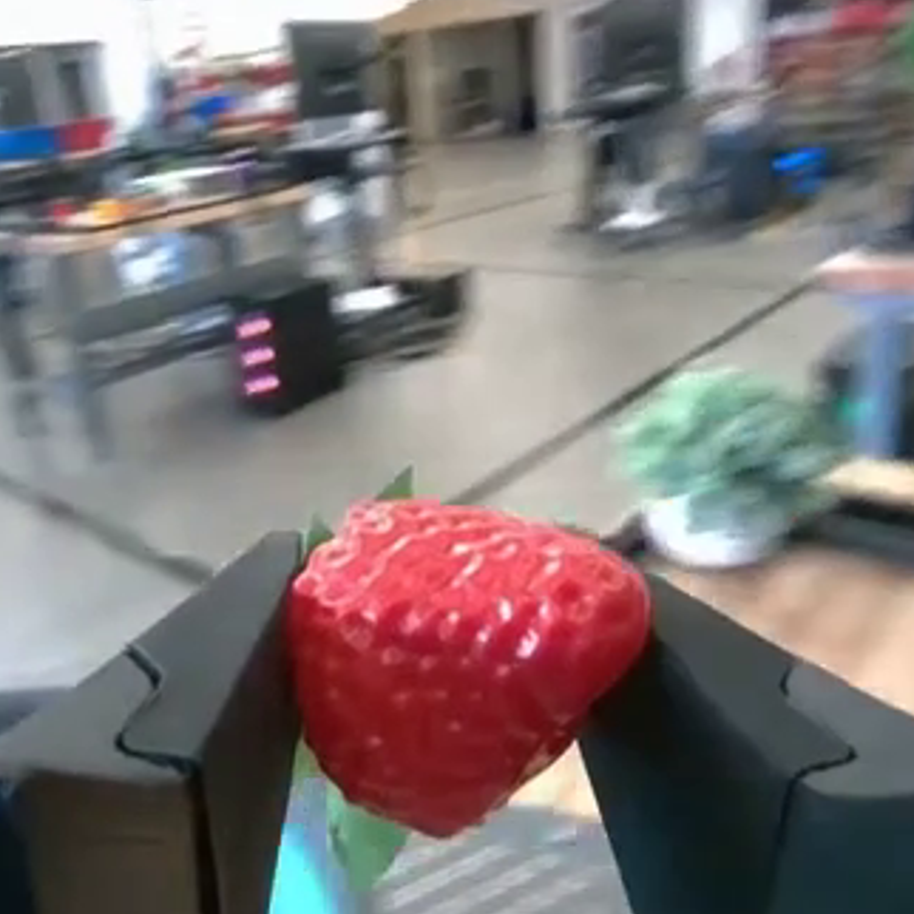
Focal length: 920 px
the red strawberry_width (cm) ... 3
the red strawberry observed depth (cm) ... 8
